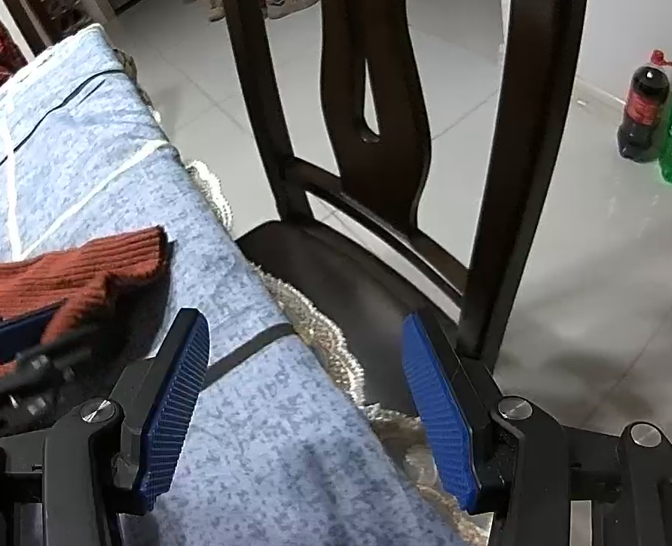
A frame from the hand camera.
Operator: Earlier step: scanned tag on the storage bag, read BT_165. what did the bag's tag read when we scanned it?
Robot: The storage bag's tag read BT_165.
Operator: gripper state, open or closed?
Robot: The gripper is open, with a wide gap between its jaws.
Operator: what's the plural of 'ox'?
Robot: oxen
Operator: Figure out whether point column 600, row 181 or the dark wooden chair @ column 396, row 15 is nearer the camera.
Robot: the dark wooden chair @ column 396, row 15
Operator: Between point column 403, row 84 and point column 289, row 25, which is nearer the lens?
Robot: point column 403, row 84
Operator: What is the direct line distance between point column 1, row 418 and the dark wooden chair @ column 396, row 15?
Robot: 0.351 m
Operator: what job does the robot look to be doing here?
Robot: It's not clear from this frame, but it may be about to handle something on the cloth-covered surface.
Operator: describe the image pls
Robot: A gripper with blue ridged pads hovers over a lace-edged blue patterned cloth with a ribbed rust-coloured fabric item on it, beside a dark wooden chair on a pale tiled floor with bottles in the background.
